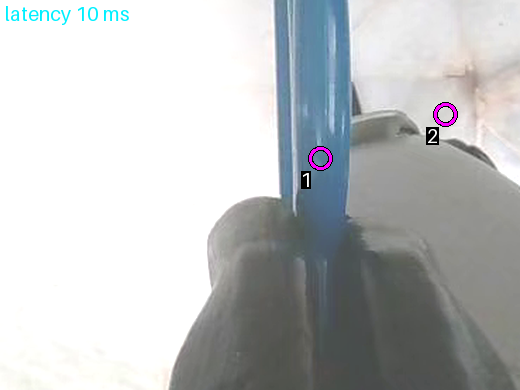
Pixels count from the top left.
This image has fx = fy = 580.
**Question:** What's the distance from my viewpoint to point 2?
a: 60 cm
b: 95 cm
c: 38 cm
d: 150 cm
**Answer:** a

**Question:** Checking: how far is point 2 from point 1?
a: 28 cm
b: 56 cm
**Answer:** b

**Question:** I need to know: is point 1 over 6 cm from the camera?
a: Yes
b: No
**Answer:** a

